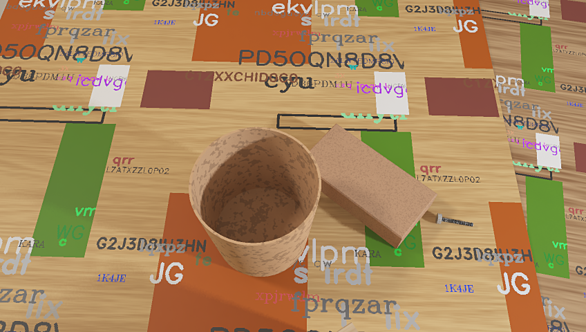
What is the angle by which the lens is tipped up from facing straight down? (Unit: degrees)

approx. 29 degrees

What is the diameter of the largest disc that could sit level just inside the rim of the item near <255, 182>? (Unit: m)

approx. 0.069 metres

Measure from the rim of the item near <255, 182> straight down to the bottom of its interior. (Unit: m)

approx. 0.067 metres

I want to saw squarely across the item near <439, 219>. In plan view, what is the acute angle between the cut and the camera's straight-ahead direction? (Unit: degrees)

approx. 11 degrees

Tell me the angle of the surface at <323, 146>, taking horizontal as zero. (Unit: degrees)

approx. 0 degrees

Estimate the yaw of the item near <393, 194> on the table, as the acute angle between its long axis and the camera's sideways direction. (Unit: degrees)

approx. 41 degrees

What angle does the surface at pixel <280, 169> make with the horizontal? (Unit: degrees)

approx. 86 degrees

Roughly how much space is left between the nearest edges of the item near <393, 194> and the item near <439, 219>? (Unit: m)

approx. 0.007 metres

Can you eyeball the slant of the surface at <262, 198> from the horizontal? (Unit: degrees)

approx. 0 degrees

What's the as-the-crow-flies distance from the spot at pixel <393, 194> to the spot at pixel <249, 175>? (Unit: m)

approx. 0.095 metres

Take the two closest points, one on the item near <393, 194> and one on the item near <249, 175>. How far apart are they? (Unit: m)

approx. 0.017 metres

